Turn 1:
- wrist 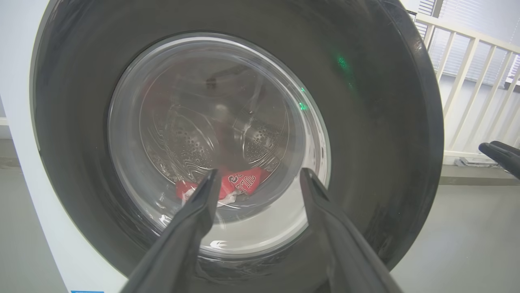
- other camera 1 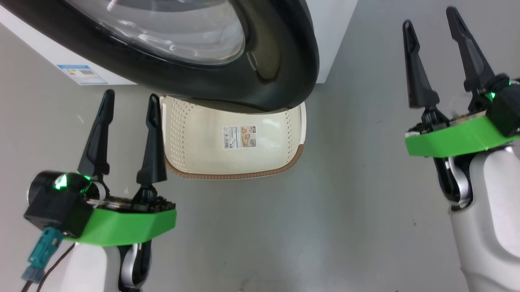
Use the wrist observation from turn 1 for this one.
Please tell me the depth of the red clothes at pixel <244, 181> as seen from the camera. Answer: 40.9 centimetres.
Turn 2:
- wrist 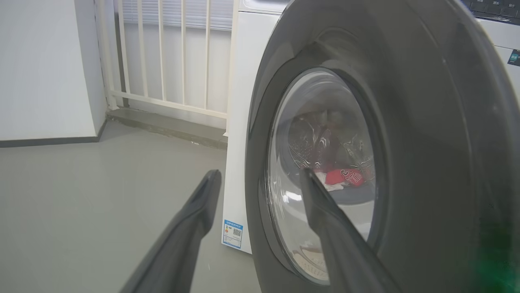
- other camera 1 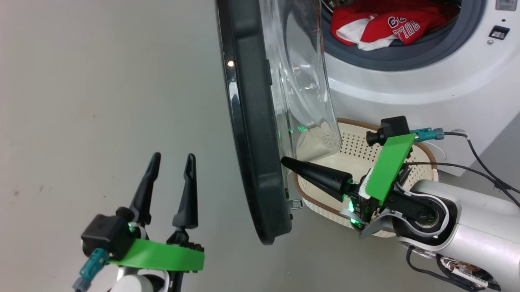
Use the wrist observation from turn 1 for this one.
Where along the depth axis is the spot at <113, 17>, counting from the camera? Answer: 21.5 centimetres.
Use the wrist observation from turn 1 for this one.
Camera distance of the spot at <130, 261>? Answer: 30.7 centimetres.
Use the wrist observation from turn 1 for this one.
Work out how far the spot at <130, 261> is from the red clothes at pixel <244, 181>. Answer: 23.2 centimetres.
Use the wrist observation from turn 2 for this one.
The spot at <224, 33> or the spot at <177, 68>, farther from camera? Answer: The spot at <177, 68>.
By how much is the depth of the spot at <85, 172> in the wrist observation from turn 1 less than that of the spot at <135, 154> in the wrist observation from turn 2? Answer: 94.9 centimetres.
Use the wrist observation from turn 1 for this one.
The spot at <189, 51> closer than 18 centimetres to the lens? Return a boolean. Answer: False
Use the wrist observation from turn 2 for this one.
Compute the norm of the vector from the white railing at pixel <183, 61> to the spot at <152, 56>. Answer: 23.9 centimetres.
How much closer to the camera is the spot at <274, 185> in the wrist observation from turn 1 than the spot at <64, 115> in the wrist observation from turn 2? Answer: 82.9 centimetres.
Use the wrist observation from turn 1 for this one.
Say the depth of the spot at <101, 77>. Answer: 24.9 centimetres.
